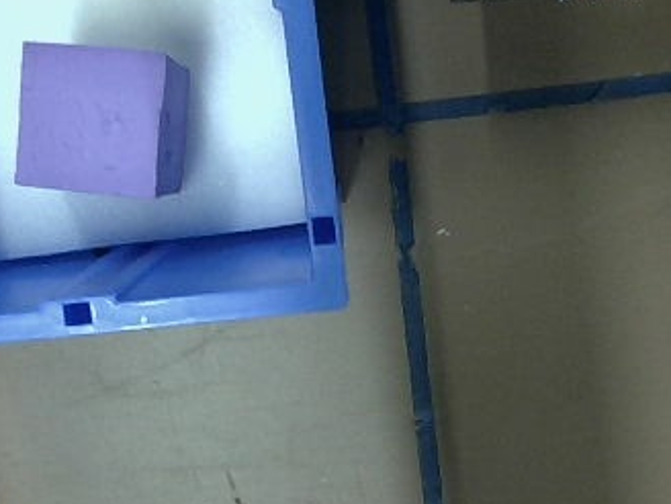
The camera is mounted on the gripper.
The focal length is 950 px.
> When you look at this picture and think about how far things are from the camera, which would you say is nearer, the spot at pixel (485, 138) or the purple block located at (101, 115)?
the purple block located at (101, 115)
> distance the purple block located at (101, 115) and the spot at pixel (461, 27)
18.5 cm
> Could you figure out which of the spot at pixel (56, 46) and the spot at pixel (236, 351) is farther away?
the spot at pixel (236, 351)
